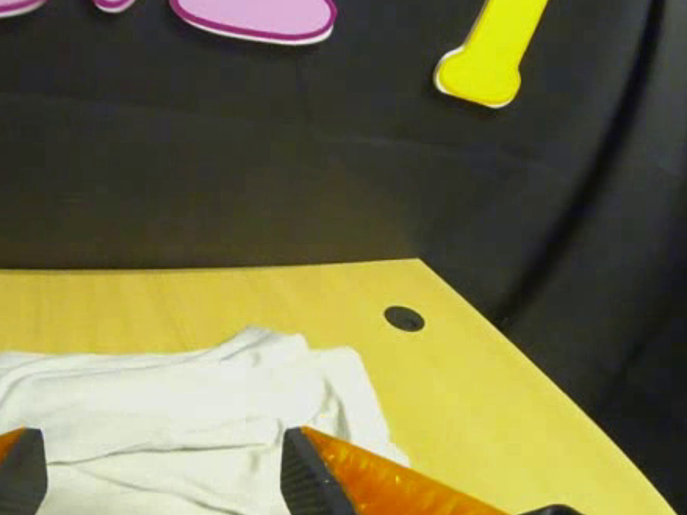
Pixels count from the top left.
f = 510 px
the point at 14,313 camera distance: 15.7 in
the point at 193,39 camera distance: 13.1 in
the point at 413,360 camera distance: 22.1 in
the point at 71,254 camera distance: 17.8 in
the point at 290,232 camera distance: 22.2 in
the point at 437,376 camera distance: 21.7 in
